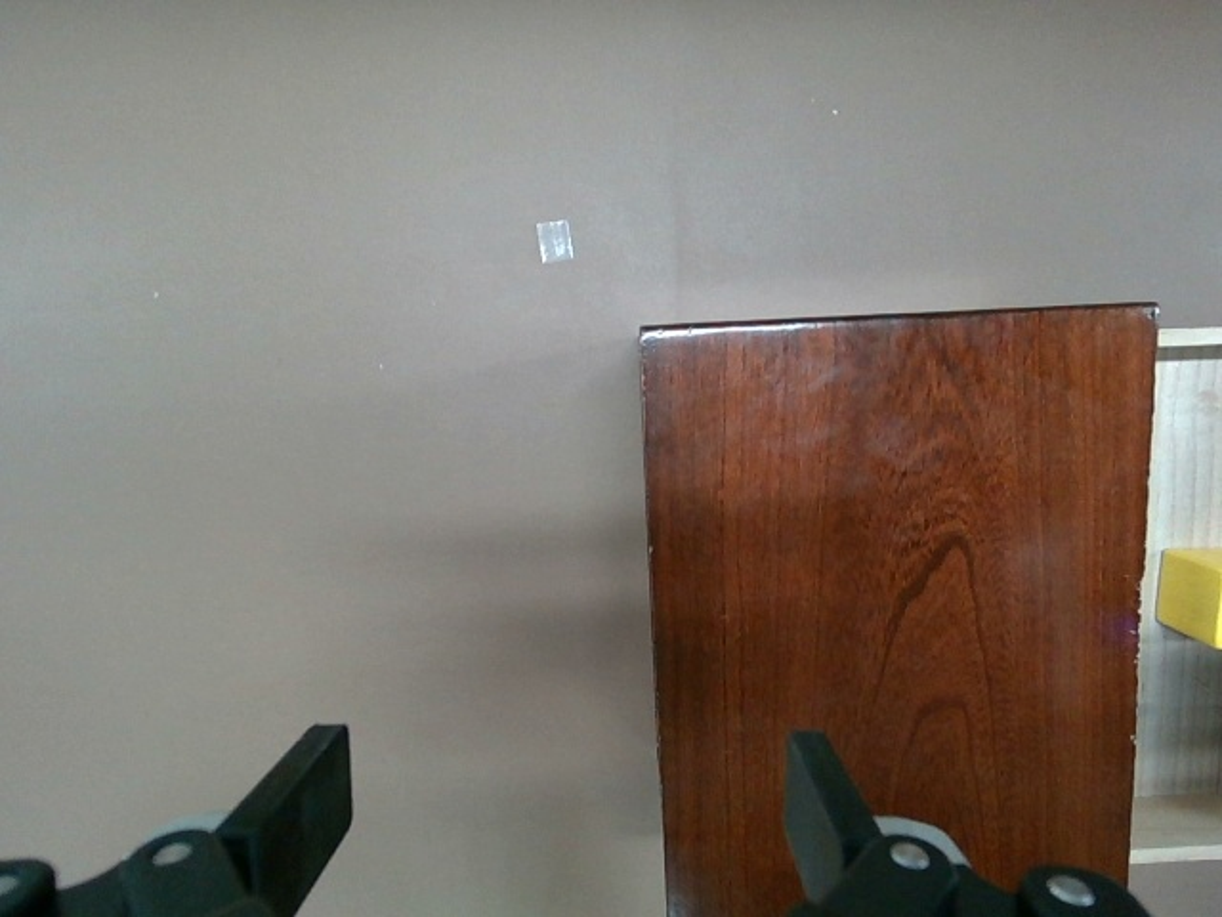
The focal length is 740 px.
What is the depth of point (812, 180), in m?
0.55
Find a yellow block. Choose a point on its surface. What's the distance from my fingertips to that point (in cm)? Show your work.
Where the fingertips would meet: at (570, 746), depth ≈ 16.4 cm
Yellow block: at (1190, 583), depth ≈ 45.0 cm
Forward = object depth - fingertip depth = 45.0 - 16.4 = 28.6 cm
Right of the fingertips ≈ 36.3 cm
Down from the fingertips ≈ 1.0 cm
Total distance = √(forward² + right² + down²) = √(28.6² + 36.3² + 1.0²) = 46.2 cm
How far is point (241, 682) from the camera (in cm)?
61.6
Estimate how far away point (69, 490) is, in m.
0.59
